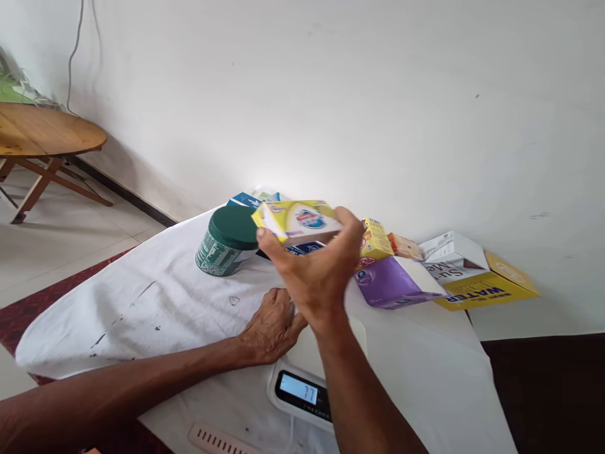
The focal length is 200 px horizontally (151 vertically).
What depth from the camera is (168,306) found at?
0.265 m

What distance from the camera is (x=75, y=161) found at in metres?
1.027

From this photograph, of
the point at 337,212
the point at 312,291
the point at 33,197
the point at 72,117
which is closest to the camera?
the point at 312,291

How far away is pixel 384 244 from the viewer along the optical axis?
53.1 cm

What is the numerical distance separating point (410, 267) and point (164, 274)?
47.4 cm

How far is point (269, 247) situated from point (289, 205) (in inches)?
2.76

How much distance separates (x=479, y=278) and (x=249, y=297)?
1.663ft

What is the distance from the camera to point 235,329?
0.997 feet

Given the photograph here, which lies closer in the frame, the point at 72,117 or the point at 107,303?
the point at 107,303

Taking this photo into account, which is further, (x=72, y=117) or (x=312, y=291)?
(x=72, y=117)

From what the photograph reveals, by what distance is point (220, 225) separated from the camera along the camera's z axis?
26.4 centimetres

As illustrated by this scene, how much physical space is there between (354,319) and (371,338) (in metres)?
0.052

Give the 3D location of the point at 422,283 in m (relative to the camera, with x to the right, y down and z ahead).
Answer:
(0.208, 0.138, 0.463)

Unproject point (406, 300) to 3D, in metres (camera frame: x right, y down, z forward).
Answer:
(0.196, 0.196, 0.494)

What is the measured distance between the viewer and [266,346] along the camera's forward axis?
0.843 ft

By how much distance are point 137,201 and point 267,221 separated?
1.338 meters

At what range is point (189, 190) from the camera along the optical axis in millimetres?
853

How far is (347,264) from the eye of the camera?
0.225 m

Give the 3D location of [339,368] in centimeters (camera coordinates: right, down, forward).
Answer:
(3.0, 17.0, 20.6)

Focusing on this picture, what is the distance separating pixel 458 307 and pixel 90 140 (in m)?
1.519

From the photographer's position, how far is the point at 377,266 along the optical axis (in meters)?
0.524

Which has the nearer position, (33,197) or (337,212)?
(337,212)

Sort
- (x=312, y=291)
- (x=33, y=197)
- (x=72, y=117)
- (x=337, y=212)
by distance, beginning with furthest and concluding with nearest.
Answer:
(x=72, y=117) > (x=33, y=197) > (x=337, y=212) > (x=312, y=291)
